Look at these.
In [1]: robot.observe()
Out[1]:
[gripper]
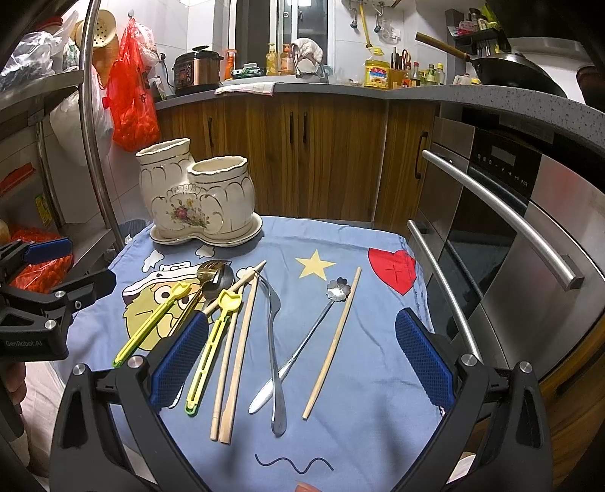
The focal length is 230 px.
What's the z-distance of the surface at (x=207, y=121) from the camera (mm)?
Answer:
955 millimetres
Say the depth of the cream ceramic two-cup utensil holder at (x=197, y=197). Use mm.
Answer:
266 millimetres
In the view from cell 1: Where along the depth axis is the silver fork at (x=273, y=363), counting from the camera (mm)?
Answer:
186 millimetres
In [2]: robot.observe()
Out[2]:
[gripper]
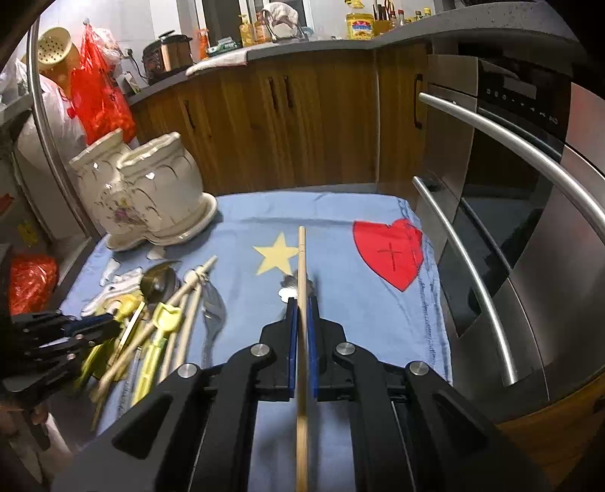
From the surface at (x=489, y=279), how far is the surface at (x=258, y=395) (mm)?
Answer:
399 millimetres
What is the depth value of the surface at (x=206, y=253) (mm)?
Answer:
233 millimetres
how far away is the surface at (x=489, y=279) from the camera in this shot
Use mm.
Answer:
290 millimetres
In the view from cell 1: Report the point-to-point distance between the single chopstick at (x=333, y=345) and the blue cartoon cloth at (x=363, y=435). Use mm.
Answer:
91 millimetres
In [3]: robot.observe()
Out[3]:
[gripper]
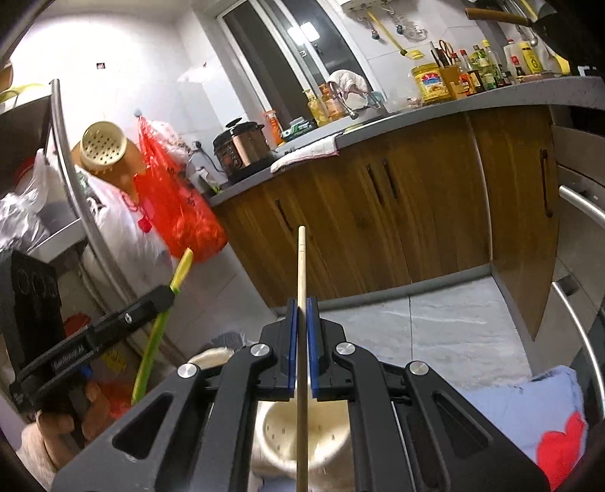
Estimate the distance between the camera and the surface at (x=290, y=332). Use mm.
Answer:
90 millimetres
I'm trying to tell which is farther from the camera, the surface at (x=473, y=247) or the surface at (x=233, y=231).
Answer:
the surface at (x=233, y=231)
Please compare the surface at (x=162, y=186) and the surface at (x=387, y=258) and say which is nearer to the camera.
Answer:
the surface at (x=162, y=186)
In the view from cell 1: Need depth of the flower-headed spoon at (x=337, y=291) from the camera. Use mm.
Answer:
258 millimetres
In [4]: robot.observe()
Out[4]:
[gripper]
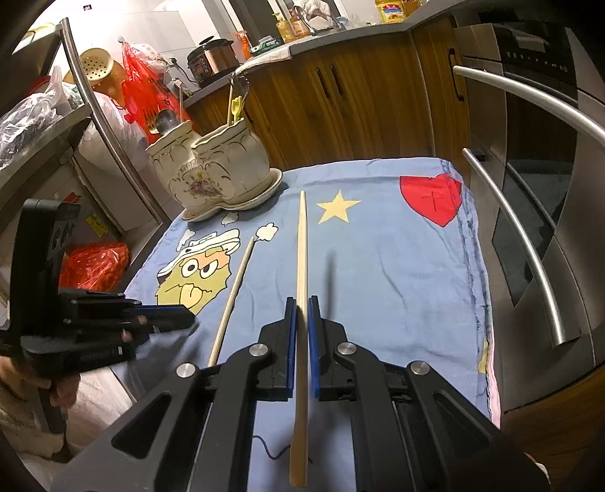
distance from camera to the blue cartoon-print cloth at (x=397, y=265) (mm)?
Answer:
166 millimetres
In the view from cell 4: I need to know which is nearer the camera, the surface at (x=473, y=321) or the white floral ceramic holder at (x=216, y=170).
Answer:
the surface at (x=473, y=321)
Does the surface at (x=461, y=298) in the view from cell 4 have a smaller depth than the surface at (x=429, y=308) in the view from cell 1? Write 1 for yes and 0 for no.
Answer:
1
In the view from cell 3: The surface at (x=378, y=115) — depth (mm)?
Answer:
1010 millimetres
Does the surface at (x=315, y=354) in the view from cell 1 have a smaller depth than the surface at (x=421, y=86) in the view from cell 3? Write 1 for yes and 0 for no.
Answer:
1
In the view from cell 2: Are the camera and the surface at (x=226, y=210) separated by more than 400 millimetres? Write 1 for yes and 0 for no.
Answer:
0
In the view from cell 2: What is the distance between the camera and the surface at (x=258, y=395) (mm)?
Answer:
65 millimetres
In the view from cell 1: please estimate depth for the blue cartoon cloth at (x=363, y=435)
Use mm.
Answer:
127 millimetres
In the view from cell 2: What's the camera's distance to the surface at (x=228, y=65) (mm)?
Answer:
691 millimetres
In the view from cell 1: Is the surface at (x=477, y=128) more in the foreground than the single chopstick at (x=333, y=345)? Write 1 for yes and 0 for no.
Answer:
0
